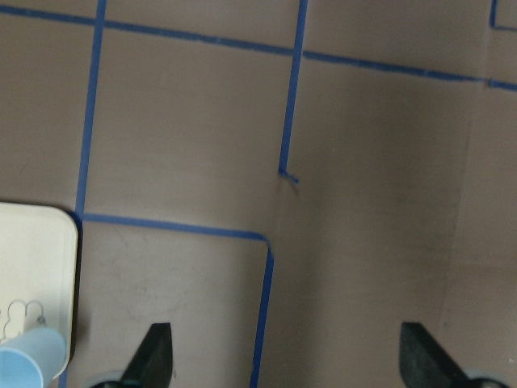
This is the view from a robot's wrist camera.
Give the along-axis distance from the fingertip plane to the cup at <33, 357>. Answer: 23.6 centimetres more.
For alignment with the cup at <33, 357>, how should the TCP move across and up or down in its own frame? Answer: Shift 26.3 centimetres left and 14.7 centimetres down.
